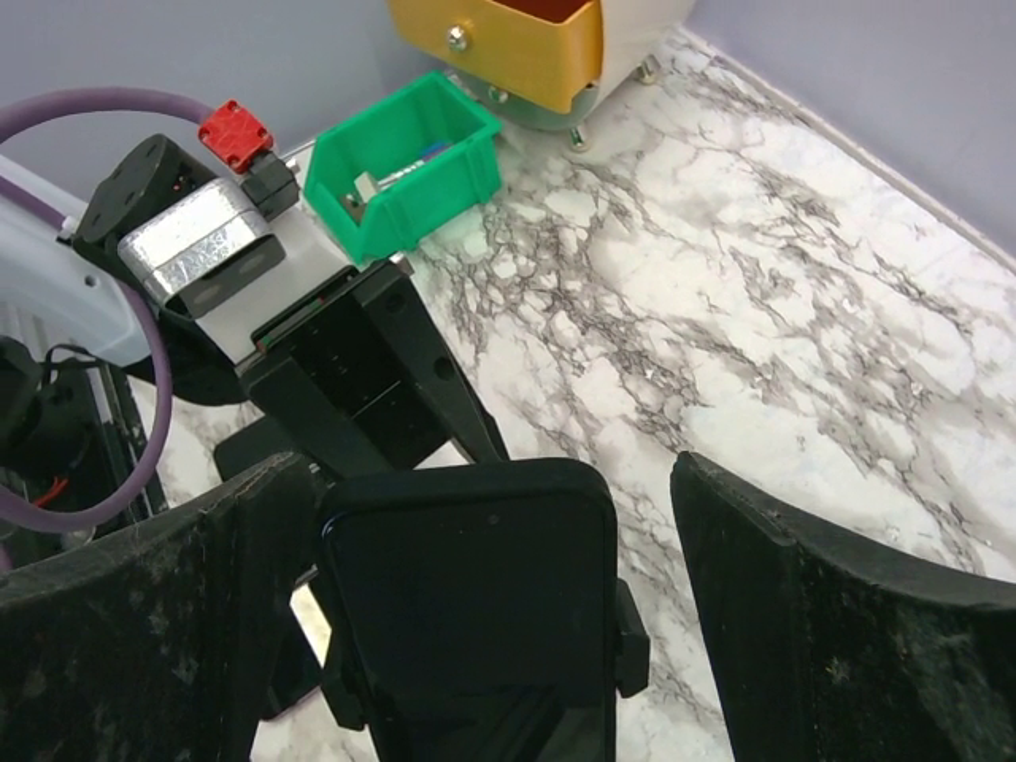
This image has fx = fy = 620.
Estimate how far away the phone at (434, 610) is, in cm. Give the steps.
Actual size ≈ 7.2 cm
Edge pixels: (338, 610), (613, 610)
Apparent size = 613 - 338 = 275 px
Depth = focal length × actual size / apparent size = 620 × 7.2 / 275 = 16.2 cm
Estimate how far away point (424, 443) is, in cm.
25.3
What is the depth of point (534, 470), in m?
0.15
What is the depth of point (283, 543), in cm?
12.9
